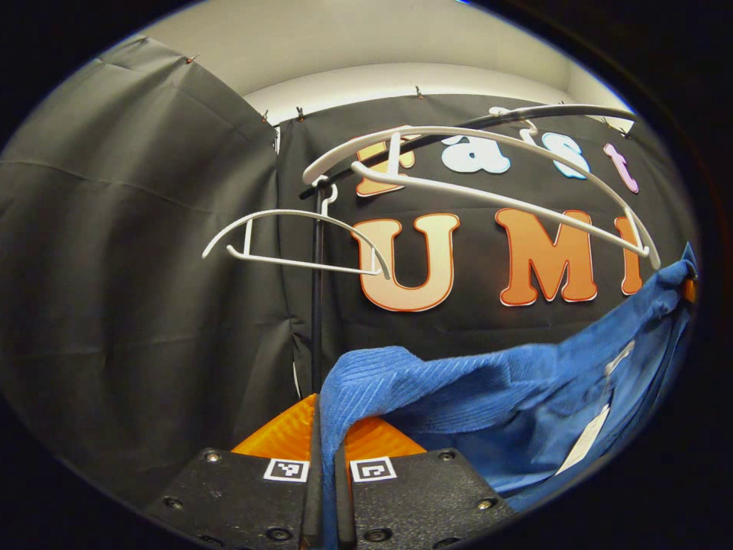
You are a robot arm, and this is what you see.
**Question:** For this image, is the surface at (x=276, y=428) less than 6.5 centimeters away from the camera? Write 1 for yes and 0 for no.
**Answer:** 0

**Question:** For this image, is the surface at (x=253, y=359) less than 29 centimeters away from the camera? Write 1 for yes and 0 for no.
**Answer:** 0

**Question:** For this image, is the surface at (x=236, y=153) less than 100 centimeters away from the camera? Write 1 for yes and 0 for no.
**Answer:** 1

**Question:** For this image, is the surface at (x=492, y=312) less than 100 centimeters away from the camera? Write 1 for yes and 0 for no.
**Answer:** 1

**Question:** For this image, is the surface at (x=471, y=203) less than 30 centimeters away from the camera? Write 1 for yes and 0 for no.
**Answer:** 0

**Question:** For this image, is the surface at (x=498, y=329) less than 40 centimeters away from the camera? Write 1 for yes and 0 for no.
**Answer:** 0

